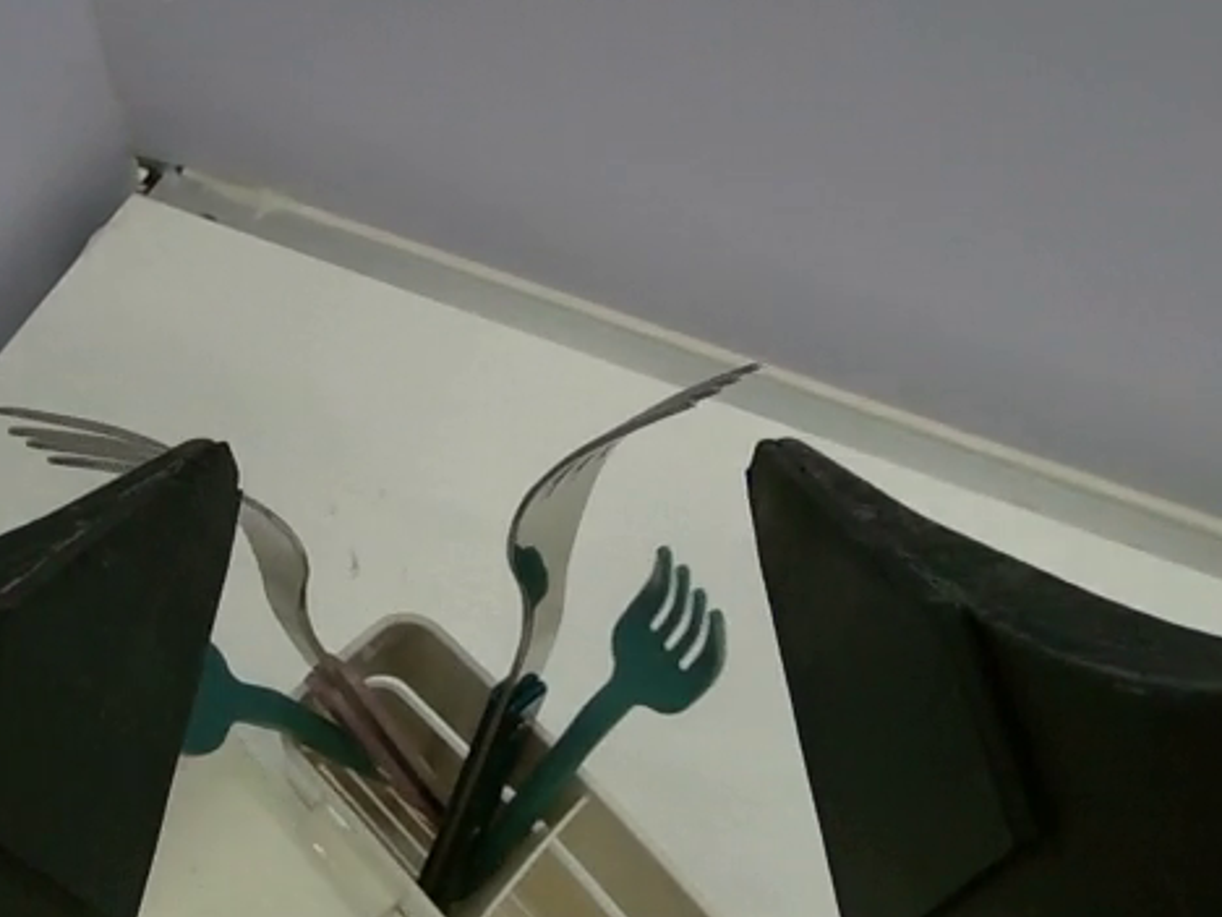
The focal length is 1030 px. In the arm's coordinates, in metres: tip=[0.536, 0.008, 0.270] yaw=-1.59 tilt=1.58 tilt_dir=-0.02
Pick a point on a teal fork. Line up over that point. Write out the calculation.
Teal fork: pixel (651, 654)
Where the gripper would land: (435, 742)
Offset right in the image ≈ 0.040 m
Offset up in the image ≈ 0.001 m
Image right, in the arm's axes = (cos(yaw), sin(yaw)) = (cos(-1.59), sin(-1.59)) = (-0.019, -1.000)
Image up, in the arm's axes = (-sin(yaw), cos(yaw)) = (1.000, -0.019)
Move = offset right · image right + offset up · image up = 0.040 · (-0.019, -1.000) + 0.001 · (1.000, -0.019) = (0.000, -0.040) m
Goal = tip + move = (0.536, 0.008) + (0.000, -0.040) = (0.536, -0.032) m
Length of the move = √(0.000² + (-0.040)²) = 0.040 m
Lined up before the move (within 0.02 m)? 0.040 ≥ 0.02, so no
